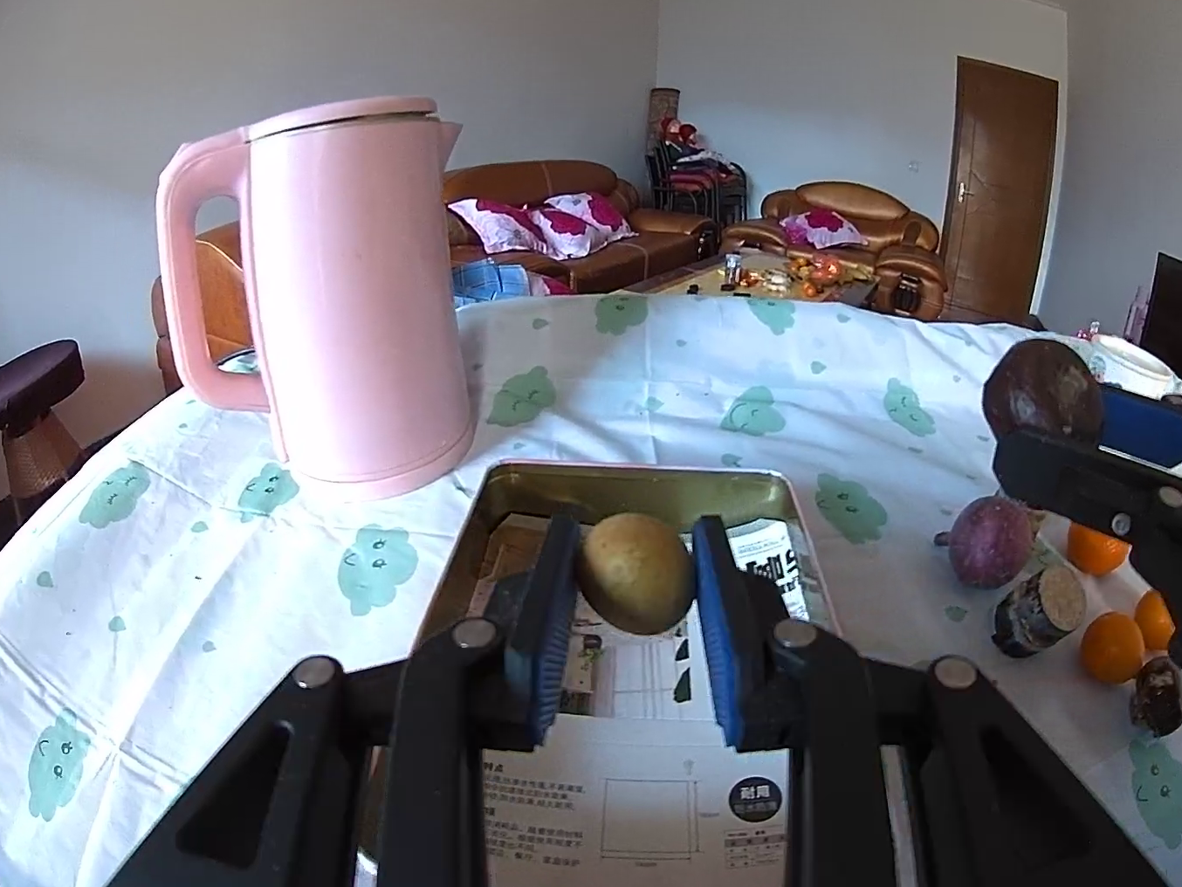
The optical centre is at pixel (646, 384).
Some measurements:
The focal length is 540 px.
(1) quick one: x, y, z of the tall pink kettle from the camera in metres? axes x right, y down, z forward.
Solution: -0.151, -0.106, 0.226
